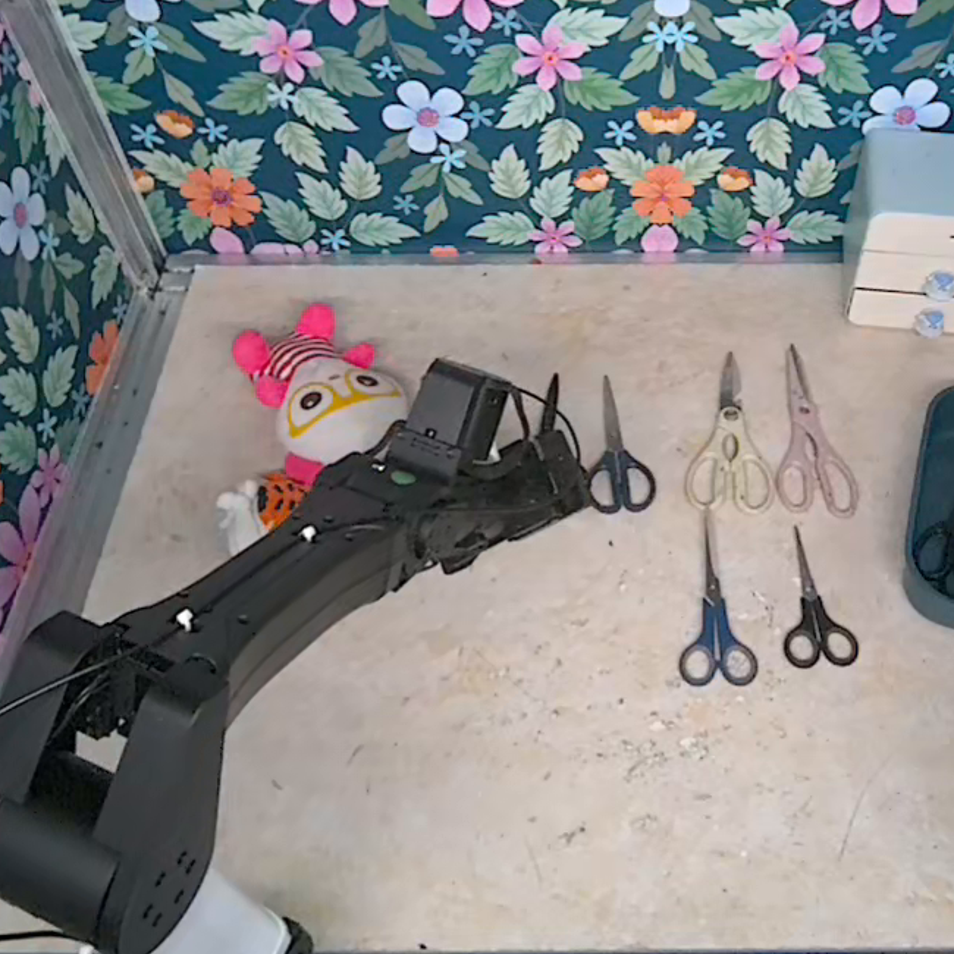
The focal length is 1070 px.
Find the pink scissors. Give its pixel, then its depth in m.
(812, 471), 1.052 m
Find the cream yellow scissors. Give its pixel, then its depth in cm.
(730, 465), 104.1 cm
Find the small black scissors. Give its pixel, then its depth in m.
(815, 636), 0.938 m
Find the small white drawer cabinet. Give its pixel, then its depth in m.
(941, 229), 1.060 m
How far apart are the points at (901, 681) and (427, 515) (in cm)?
48.2
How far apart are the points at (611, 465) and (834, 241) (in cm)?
40.4
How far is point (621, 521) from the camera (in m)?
1.012
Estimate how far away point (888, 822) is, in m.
0.847
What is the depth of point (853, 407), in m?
1.103
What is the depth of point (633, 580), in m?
0.976
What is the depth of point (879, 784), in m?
0.864
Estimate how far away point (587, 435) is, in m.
1.077
